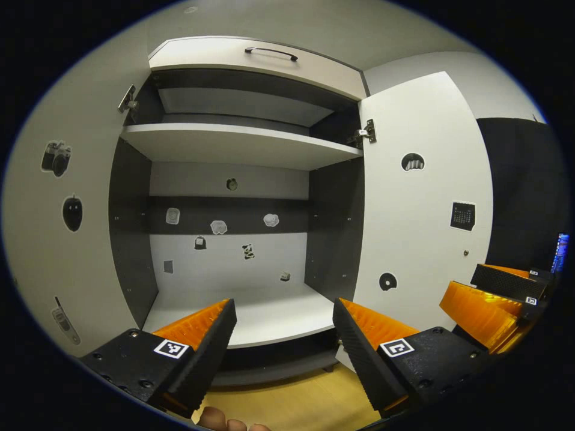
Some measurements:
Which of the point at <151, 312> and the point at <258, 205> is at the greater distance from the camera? The point at <258, 205>.
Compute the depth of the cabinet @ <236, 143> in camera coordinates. 31.7 centimeters.
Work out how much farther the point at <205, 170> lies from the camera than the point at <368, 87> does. 14.5 centimeters.
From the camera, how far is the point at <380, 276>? 30.7 centimeters.
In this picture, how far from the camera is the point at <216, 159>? 43.1 centimeters.
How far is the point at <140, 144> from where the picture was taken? 24.5 centimeters.
